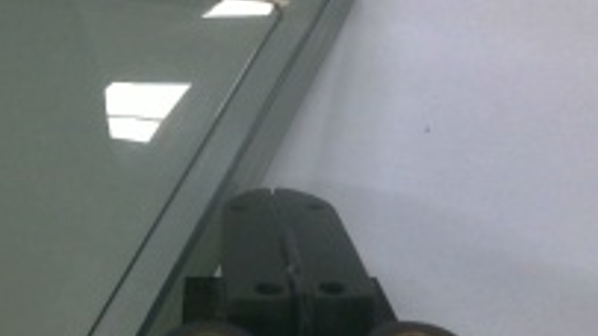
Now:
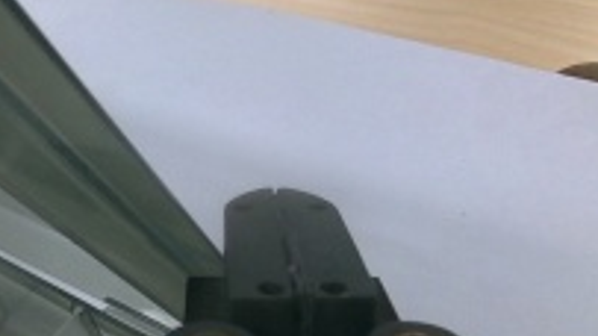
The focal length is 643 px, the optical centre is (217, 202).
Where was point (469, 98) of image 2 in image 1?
out of view
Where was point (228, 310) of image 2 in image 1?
on the gripper
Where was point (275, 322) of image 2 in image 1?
on the gripper
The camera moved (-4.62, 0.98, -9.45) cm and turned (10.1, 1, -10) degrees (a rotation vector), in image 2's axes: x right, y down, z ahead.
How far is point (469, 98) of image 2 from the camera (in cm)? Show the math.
In image 1: out of view, so can't triangulate
Estimated depth ≈ 25.6 cm
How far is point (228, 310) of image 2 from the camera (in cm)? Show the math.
In image 1: it moves with the camera, so can't triangulate
Estimated depth ≈ 8.2 cm
